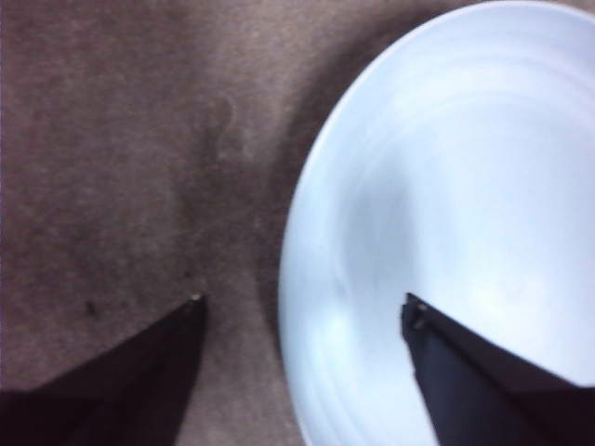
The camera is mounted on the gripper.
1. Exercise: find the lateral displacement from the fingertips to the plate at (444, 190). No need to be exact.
5 cm to the right
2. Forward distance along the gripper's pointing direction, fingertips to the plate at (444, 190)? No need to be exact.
Roughly 5 cm
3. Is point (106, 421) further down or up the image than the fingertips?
Down
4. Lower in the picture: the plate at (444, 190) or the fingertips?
The fingertips
